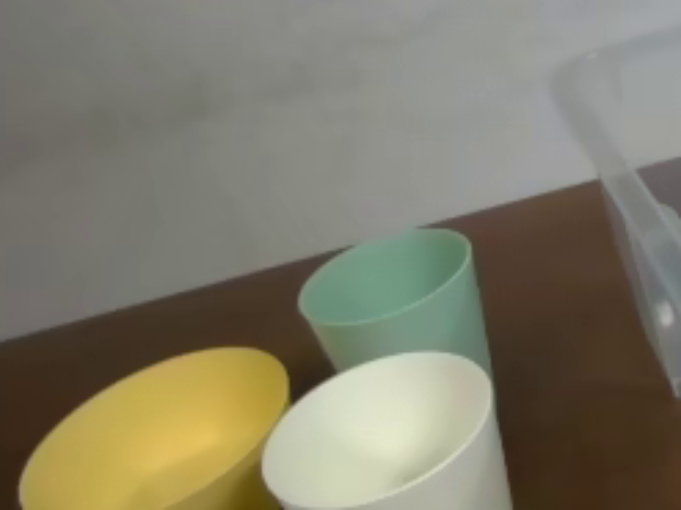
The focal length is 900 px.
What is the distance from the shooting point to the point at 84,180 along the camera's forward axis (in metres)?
0.640

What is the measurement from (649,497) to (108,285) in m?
0.443

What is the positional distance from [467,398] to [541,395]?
125mm

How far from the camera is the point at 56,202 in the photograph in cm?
64.9

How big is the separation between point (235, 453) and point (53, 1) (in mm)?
313

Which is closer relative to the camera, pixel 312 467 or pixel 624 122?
pixel 312 467

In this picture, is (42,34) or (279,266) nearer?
(42,34)

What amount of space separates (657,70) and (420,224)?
268 millimetres

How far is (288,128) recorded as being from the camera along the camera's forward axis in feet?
2.006

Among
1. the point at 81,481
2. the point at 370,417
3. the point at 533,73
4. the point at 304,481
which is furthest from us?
the point at 533,73

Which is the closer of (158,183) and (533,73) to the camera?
(533,73)

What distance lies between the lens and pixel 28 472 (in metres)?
0.410

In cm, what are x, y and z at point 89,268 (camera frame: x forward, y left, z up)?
(66.6, 16.6, -1.1)

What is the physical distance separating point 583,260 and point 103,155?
32.1 cm

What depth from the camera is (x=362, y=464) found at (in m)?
0.321

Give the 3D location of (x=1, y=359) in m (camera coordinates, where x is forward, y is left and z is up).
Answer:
(0.669, 0.224, -0.073)

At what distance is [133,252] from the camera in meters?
0.658

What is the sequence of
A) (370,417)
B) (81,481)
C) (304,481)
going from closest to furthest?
(304,481), (370,417), (81,481)

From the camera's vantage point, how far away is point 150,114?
617 millimetres

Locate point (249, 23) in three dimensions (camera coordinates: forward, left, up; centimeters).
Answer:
(58.7, 5.2, 14.3)

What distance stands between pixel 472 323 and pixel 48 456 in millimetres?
199

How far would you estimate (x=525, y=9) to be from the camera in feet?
1.850

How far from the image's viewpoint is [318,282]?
0.397 m
